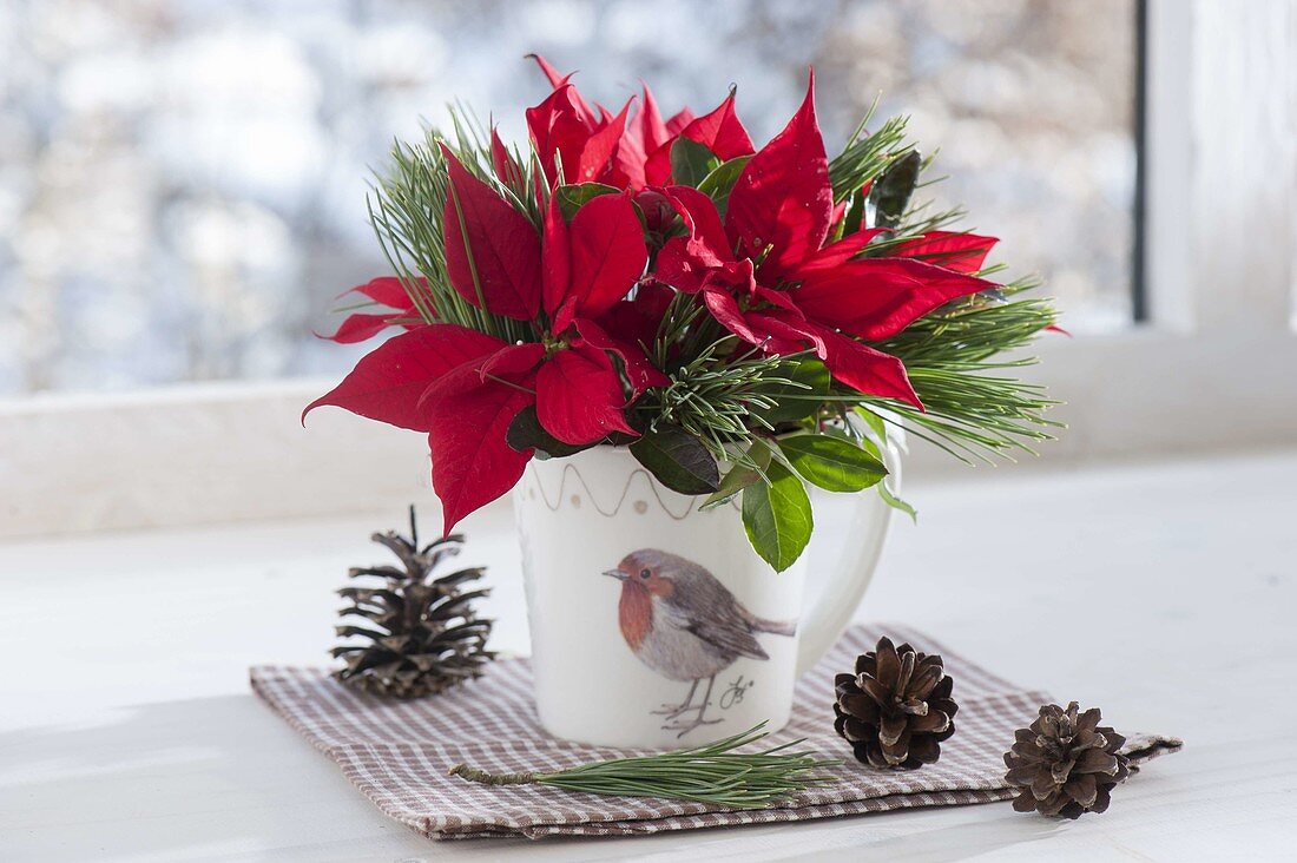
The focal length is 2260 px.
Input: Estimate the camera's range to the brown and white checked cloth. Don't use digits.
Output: sixty-nine centimetres
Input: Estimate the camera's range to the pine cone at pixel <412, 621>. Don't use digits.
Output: seventy-five centimetres
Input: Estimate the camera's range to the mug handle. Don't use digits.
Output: seventy-one centimetres
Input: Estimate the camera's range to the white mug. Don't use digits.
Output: sixty-six centimetres
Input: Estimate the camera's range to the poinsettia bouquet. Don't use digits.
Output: sixty-four centimetres
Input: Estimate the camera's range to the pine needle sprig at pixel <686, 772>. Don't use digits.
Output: sixty-four centimetres
